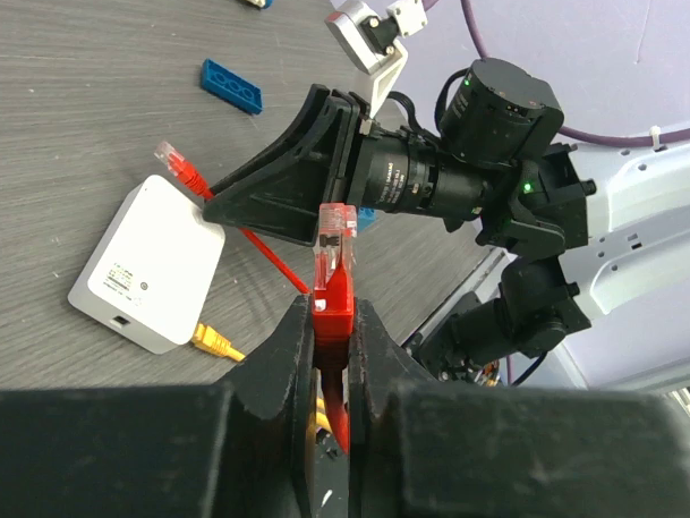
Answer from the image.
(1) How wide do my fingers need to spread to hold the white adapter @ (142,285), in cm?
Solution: ~7.1 cm.
